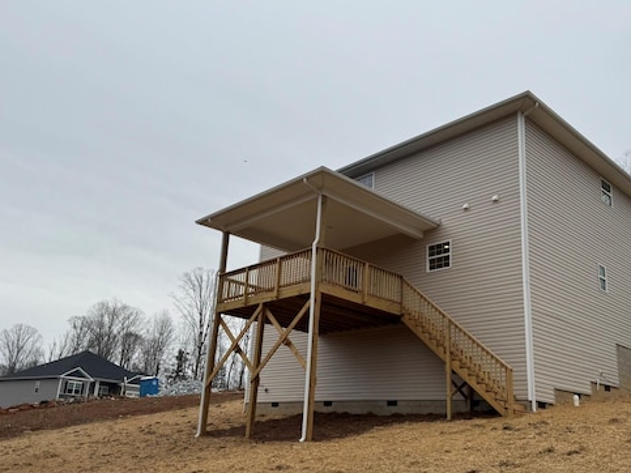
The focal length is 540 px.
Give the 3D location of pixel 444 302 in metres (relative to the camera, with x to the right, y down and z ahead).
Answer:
(3.48, 1.78, 14.26)

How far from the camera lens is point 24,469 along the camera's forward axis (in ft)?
36.7

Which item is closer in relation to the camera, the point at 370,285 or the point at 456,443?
the point at 456,443

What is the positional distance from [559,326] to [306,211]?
716 cm

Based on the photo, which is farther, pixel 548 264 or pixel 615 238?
pixel 615 238

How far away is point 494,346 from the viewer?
12.9 m

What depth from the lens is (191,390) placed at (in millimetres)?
36224

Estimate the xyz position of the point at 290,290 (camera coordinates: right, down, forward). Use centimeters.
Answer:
(-59, 130, 1285)

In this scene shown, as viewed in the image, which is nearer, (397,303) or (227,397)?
(397,303)

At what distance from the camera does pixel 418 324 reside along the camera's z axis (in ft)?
44.6

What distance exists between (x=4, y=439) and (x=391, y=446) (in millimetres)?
13037

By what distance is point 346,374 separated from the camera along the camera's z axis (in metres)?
16.0

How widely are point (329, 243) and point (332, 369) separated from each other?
392 cm

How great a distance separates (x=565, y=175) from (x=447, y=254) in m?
4.25

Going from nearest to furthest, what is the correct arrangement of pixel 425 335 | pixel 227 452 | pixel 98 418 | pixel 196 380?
1. pixel 227 452
2. pixel 425 335
3. pixel 98 418
4. pixel 196 380

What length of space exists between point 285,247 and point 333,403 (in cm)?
515

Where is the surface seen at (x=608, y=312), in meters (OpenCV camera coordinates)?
(8.71, 2.27, 15.59)

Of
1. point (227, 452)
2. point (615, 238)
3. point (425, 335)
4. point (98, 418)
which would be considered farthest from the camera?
point (98, 418)

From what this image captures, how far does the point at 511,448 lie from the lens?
26.6 ft

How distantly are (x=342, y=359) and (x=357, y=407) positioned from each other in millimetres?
1537

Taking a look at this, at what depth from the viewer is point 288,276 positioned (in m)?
13.4

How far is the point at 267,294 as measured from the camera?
44.4 feet

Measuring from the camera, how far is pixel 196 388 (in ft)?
120
